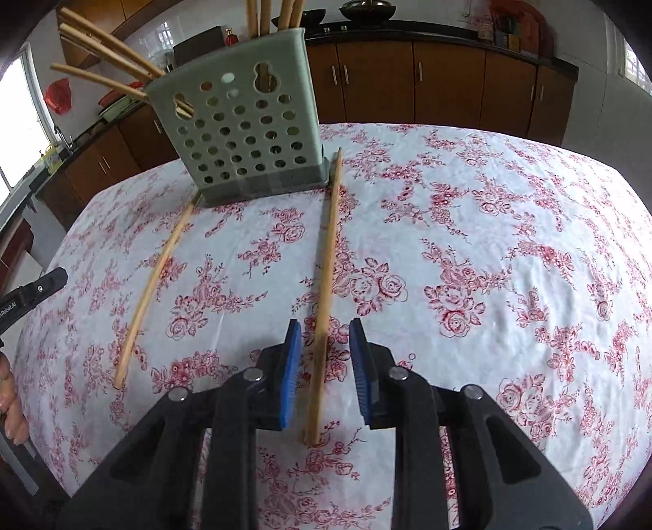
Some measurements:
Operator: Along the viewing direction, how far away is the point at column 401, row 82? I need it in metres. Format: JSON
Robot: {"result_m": 0.968}
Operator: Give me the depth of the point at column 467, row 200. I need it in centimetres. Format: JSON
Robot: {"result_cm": 18.6}
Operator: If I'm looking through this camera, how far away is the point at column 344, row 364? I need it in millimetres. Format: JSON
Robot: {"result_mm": 124}
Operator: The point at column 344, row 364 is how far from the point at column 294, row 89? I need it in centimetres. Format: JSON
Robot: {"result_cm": 18.0}
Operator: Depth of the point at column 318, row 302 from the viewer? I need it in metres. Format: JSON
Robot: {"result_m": 0.147}
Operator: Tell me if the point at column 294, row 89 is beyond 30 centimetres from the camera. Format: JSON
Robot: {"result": false}
